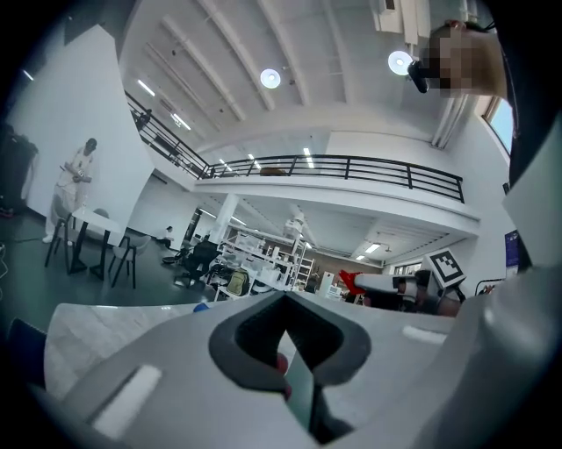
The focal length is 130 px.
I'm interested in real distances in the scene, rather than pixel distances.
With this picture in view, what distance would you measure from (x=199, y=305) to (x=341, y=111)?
4.978 metres

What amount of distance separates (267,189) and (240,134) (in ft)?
11.747

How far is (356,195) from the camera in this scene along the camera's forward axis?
198.3 cm

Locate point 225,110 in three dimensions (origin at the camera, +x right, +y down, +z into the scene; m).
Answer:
(-2.405, -4.924, 4.241)

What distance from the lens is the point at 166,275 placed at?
212.3cm

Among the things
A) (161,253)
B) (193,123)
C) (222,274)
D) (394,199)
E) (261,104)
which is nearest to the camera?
(394,199)

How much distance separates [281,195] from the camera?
8.453 ft

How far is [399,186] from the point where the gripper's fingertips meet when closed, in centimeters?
290.9

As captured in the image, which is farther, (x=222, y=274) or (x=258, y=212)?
(x=258, y=212)

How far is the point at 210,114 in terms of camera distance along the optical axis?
4.446 m

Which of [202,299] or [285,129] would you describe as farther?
[285,129]

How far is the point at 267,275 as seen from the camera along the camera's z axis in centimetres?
227.9

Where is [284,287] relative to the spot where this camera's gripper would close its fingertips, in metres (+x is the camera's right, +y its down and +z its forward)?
(0.017, 0.960, 2.001)

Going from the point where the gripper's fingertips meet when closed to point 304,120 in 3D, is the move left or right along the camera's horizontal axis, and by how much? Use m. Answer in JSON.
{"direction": "right", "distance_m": 0.654}

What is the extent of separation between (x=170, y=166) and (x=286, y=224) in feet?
13.756

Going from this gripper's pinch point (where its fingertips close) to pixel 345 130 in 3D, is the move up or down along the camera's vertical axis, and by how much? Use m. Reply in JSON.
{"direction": "up", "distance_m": 2.614}

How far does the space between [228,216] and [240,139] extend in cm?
333.7

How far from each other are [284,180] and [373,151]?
217.2 cm

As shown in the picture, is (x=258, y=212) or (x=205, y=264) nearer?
(x=205, y=264)

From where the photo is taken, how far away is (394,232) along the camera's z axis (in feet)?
8.895

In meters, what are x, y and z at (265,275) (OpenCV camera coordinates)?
(-0.304, 0.880, 2.290)

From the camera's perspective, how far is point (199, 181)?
4.046 m

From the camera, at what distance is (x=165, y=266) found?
252.4 cm

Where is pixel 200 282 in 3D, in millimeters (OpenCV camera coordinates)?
(-1903, 1304, 2670)

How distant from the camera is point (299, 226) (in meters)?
2.439

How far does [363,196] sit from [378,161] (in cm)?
103.7

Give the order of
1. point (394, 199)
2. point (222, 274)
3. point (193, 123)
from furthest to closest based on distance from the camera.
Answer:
point (193, 123) → point (222, 274) → point (394, 199)
